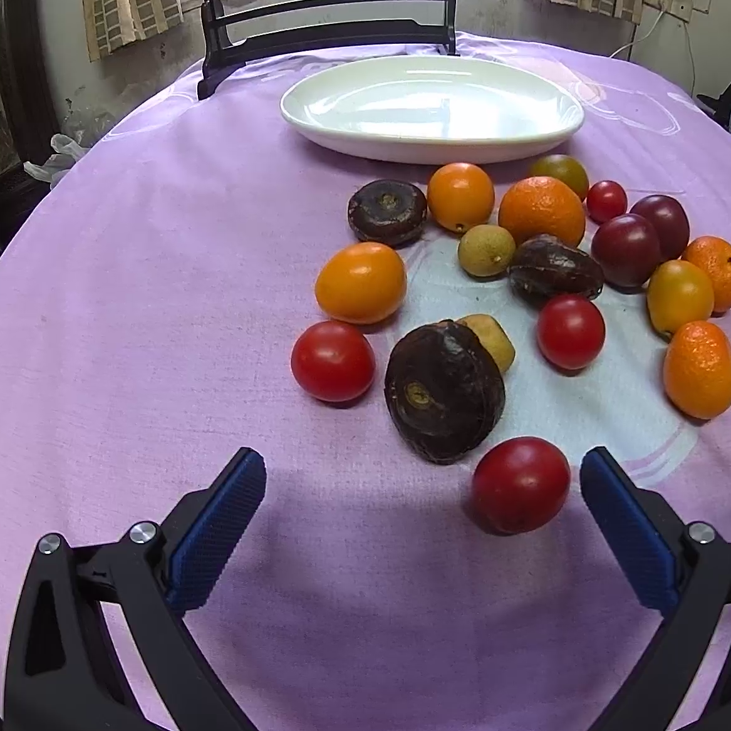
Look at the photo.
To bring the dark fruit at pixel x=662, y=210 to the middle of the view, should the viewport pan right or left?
right

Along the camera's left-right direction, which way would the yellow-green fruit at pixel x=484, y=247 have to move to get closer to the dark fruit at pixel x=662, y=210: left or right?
right

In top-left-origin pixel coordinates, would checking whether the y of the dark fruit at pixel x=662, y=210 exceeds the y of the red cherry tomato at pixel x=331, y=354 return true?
no

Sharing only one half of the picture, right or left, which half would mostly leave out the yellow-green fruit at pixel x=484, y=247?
left

